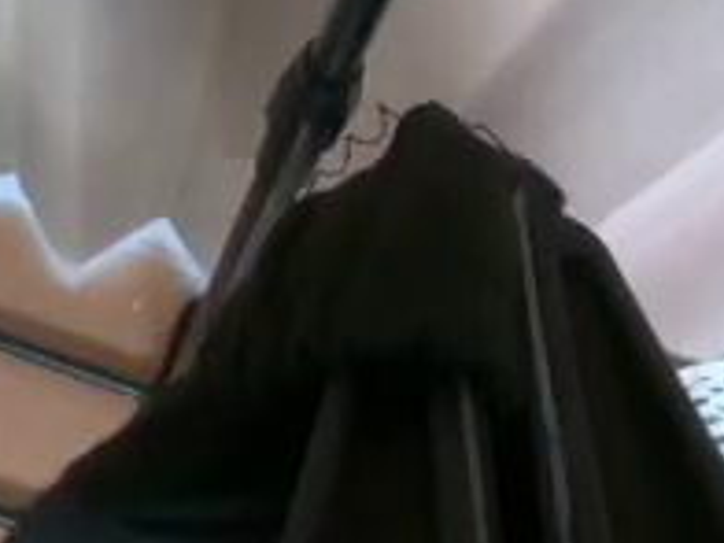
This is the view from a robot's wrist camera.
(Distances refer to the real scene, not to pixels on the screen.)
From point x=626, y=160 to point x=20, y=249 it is 73.3 centimeters.
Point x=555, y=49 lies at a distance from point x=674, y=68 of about 11.0 centimeters.
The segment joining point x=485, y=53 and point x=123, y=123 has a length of 33.2 centimeters.
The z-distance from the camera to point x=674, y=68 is 74.8 centimeters.
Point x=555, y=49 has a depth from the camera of 83.6 centimeters.
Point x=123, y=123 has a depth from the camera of 103.5 centimeters.
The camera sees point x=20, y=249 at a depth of 131.2 centimeters.
